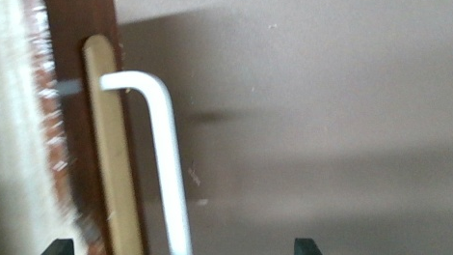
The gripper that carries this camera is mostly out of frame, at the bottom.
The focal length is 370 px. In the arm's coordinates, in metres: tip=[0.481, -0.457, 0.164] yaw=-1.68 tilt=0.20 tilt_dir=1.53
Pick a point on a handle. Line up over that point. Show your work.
Handle: at (172, 187)
Going straight down, the gripper lands at: (188, 241)
Gap right in the picture ≈ -0.008 m
Gap up in the picture ≈ 0.024 m
Picture right, in the arm's axes = (cos(yaw), sin(yaw)) = (cos(-1.68), sin(-1.68)) = (-0.109, -0.994)
Picture up, in the arm's axes = (-sin(yaw), cos(yaw)) = (0.994, -0.109)
Move = gap right × picture right + gap up × picture up = -0.008 × (-0.109, -0.994) + 0.024 × (0.994, -0.109) = (0.025, 0.005) m
Goal = tip + move = (0.481, -0.457) + (0.025, 0.005) = (0.506, -0.452) m
Length of the move = √(0.025² + 0.005²) = 0.025 m
Already lined up (within 0.02 m)? 0.025 ≥ 0.02, so no
